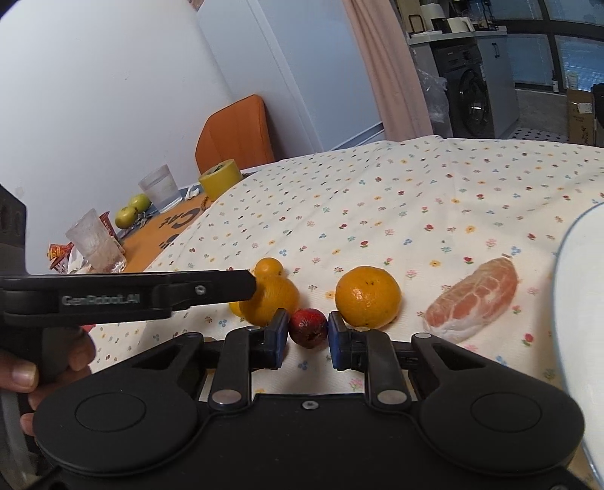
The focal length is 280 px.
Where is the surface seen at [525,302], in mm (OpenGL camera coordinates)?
(131, -32, -133)

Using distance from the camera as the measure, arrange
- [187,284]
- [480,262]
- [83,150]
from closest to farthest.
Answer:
[187,284] < [480,262] < [83,150]

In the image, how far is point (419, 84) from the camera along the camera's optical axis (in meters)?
0.984

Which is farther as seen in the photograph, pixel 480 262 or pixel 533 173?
pixel 533 173

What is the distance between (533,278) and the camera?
141mm

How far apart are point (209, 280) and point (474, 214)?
0.691ft

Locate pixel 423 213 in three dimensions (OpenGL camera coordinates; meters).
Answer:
(0.099, 0.032, -0.233)

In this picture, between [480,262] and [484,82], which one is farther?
[484,82]

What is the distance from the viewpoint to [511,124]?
173.1cm

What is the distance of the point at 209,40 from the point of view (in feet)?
3.201

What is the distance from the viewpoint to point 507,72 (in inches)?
60.15

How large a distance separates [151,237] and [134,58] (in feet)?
3.447

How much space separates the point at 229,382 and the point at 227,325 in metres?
0.170

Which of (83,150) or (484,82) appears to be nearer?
(83,150)

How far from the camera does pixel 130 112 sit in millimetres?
973

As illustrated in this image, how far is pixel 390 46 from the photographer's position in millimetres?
892

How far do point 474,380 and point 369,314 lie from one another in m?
0.100

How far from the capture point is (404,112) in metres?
1.022

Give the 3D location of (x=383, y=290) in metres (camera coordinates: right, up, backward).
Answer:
(0.042, -0.024, -0.158)

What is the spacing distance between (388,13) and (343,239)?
44.53 inches

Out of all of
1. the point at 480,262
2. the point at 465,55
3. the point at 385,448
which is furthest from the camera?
the point at 465,55

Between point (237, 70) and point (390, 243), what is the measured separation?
114.0cm

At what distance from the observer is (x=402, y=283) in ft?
0.626
